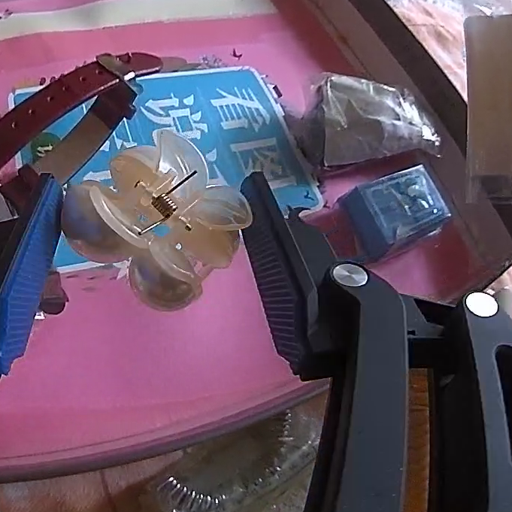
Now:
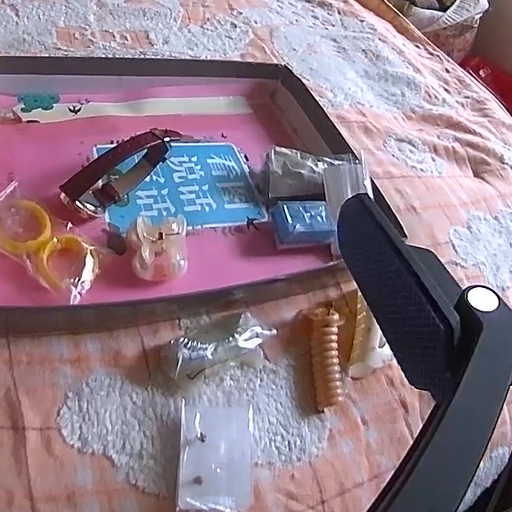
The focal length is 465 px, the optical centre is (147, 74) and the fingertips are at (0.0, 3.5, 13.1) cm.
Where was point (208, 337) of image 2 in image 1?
[224, 469]
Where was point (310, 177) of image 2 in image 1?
[393, 128]
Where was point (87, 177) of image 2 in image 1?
out of view
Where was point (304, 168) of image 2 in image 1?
[383, 113]
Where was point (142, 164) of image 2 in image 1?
[90, 123]
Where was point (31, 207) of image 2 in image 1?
out of view
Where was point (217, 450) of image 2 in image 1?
out of view
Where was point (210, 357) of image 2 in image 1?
out of view
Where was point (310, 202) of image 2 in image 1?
[401, 173]
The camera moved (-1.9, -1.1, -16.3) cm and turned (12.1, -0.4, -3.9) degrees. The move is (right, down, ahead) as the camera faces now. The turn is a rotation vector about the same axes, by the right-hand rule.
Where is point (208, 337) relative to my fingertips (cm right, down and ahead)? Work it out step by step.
Match in image 1: (224, 469)
Lens distortion: too large to triangulate
Depth by eye ≈ 23.5 cm
Right of the camera ≈ 3.5 cm
Down from the camera ≈ 15.2 cm
From the fingertips = (right, down, depth) − fingertips = (3.5, 15.2, 23.5) − (0.0, 3.5, 13.1) = (3.5, 11.7, 10.4) cm
If I closed now, would that point be between the fingertips? no
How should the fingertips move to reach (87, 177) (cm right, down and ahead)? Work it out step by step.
Match in image 1: out of view, so can't triangulate
Depth by eye ≈ 29.0 cm
Right of the camera = (x − centre x) × depth / focal length = (87 − 147) × 29.0 / 465 = -3.7 cm
Down from the camera = (y − centre y) × depth / focal length = (177 − 74) × 29.0 / 465 = 6.4 cm
From the fingertips = (right, down, depth) − fingertips = (-3.7, 6.4, 29.0) − (0.0, 3.5, 13.1) = (-3.7, 2.9, 15.9) cm
If I closed now, would that point be between the fingertips? no
